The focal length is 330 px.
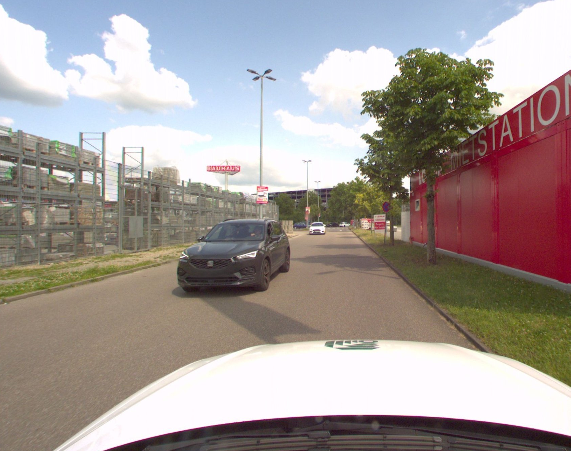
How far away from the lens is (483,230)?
770cm

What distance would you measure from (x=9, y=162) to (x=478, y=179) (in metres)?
13.9

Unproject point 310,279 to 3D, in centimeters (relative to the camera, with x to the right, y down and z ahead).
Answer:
(75, 141, 872)

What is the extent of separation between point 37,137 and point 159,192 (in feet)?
22.3

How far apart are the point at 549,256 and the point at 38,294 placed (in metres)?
10.8

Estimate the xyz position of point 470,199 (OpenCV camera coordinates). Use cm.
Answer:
(534, -73, 858)

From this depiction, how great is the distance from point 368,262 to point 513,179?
623 centimetres

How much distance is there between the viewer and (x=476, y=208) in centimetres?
814

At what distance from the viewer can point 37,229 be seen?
1274 cm

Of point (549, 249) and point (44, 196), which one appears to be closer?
point (549, 249)

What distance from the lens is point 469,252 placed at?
8.66 m

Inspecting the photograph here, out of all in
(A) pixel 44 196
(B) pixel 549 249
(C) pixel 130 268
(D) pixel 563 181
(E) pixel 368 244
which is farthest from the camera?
(E) pixel 368 244

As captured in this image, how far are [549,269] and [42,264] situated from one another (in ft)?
49.9

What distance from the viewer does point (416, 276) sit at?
7.55 meters

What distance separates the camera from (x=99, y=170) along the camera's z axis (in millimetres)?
15980

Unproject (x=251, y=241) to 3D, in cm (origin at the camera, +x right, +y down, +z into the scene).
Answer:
(-73, 37, 823)

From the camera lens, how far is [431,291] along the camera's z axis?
6.05 metres

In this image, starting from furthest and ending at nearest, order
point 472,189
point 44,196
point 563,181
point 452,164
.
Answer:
point 44,196, point 452,164, point 472,189, point 563,181

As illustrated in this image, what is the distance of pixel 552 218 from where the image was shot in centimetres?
495

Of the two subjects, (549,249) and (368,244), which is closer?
(549,249)

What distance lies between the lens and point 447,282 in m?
6.54

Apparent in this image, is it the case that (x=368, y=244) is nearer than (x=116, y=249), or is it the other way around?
(x=116, y=249)

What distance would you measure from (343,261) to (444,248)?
378 cm
